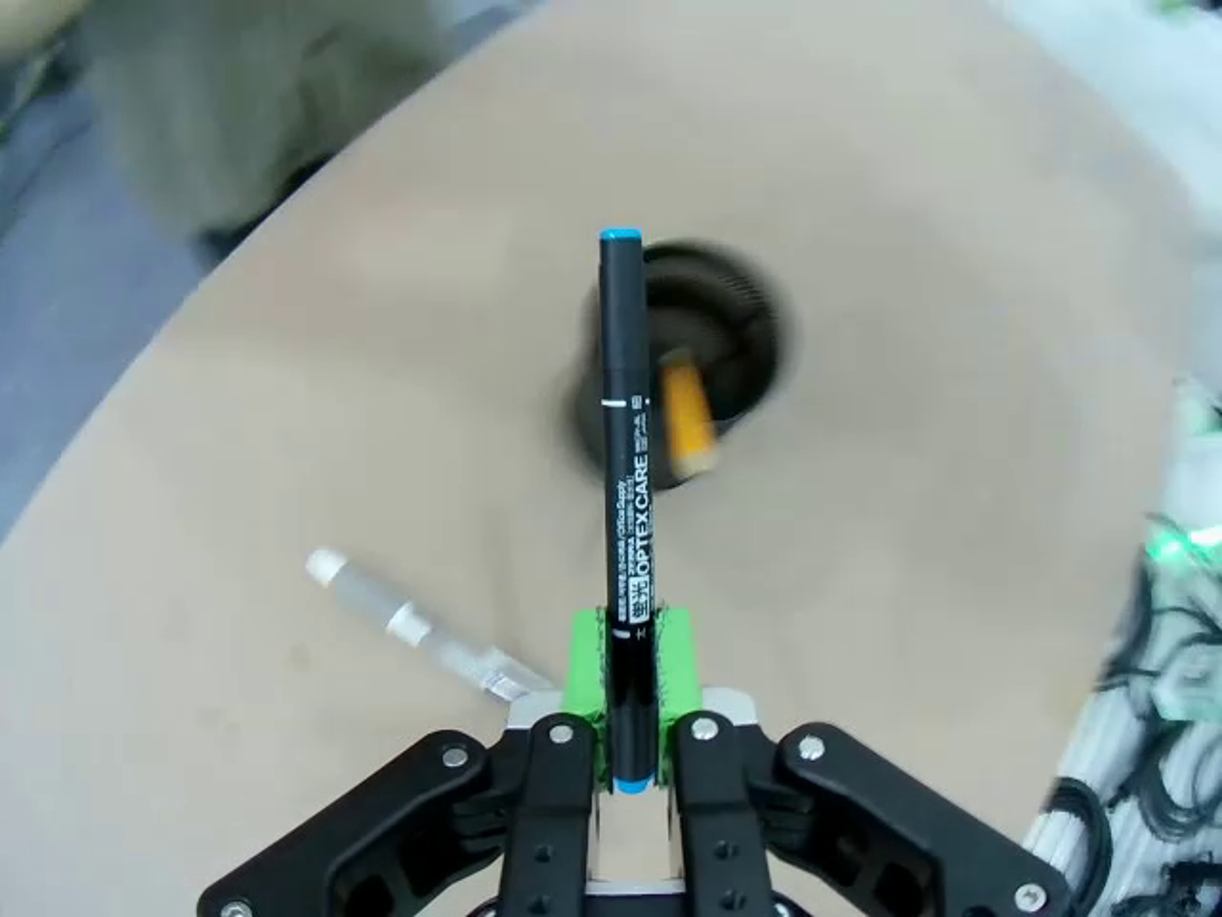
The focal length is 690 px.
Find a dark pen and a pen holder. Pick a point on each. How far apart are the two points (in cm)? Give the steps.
Dark pen: at (625, 461), depth ≈ 13.5 cm
Pen holder: at (716, 344), depth ≈ 28.6 cm
Gap across the image ≈ 6.6 cm
Depth gap = 28.6 − 13.5 = 15.1 cm
Distance = √(gap across the image² + depth gap²) = √(6.6² + 15.1²) = 16.5 cm
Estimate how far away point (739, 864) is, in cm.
7.7
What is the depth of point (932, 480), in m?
0.375
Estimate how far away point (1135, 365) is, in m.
0.434
